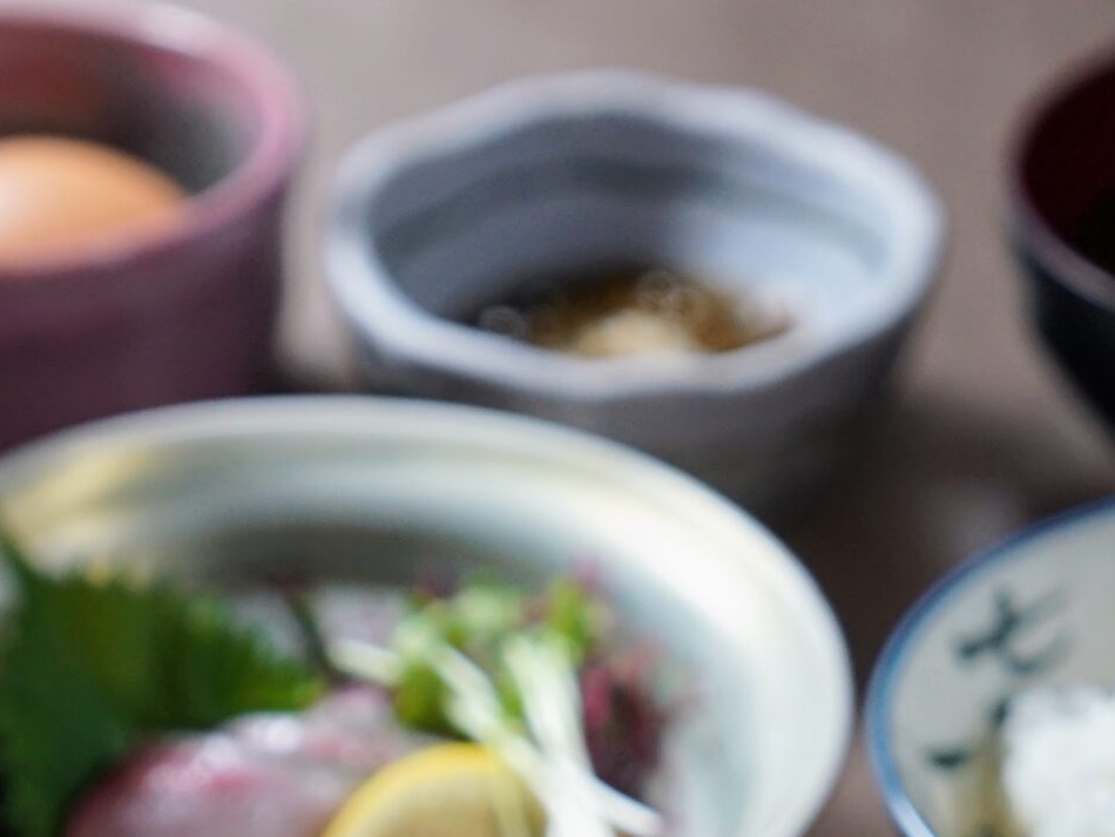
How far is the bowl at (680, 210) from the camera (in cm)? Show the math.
Endpoints: (339, 167), (902, 349)
Physical size ≈ 9.6 cm
Apparent size = √((902 − 339)² + (349 − 167)²) = 592 px
Focal length ≈ 5170 px
Distance = focal length × physical size ÷ apparent size = 5170 × 9.6 ÷ 592 = 83.8 cm
